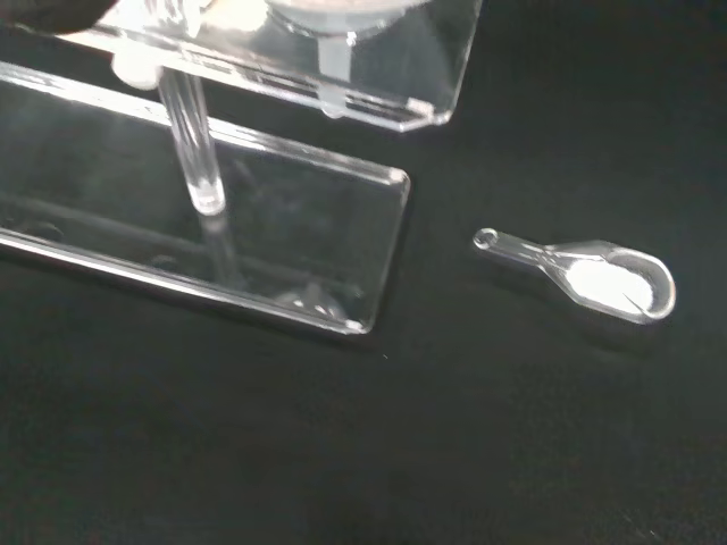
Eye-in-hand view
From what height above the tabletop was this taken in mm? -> 338 millimeters.
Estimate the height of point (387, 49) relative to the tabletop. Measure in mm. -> 183 millimeters.
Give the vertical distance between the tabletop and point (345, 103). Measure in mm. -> 178 millimeters.
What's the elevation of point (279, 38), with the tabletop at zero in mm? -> 181 millimeters.
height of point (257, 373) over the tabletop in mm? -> 0 millimeters.
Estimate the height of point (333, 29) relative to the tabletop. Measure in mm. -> 185 millimeters.
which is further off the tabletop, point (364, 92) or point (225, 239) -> Point (364, 92).
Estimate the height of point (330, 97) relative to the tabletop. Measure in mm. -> 178 millimeters.
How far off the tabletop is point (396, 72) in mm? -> 183 millimeters.
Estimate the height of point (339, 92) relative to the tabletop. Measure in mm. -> 180 millimeters.
